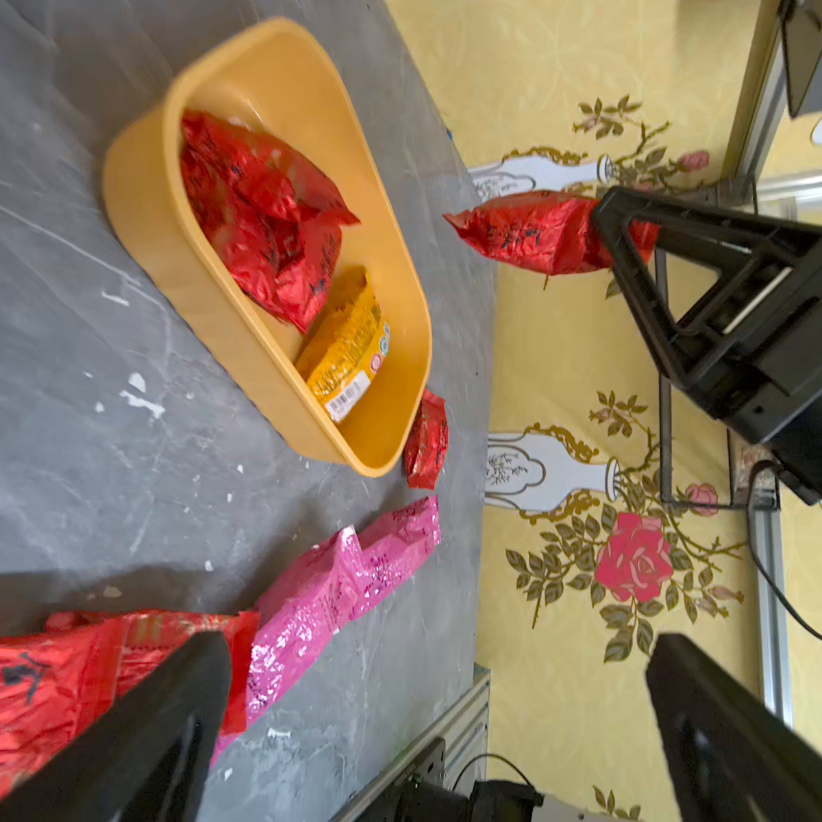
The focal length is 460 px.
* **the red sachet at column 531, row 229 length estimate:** 6 cm
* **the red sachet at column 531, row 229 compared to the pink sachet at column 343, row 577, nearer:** The red sachet
